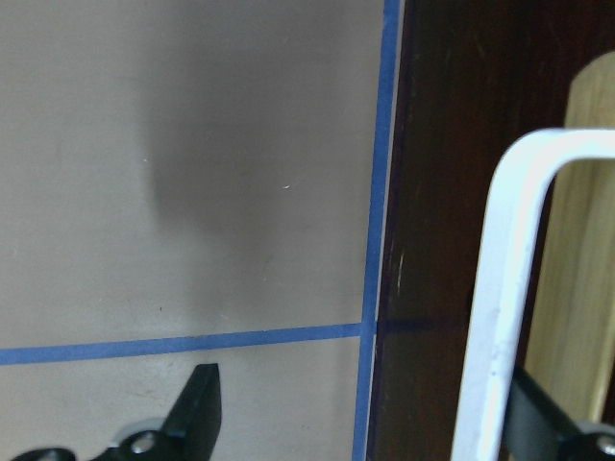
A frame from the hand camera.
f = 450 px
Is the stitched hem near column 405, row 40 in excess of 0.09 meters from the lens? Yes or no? Not visible.
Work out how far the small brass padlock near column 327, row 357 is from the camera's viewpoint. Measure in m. Not found.
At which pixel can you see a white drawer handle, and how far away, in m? column 500, row 289, 0.135 meters
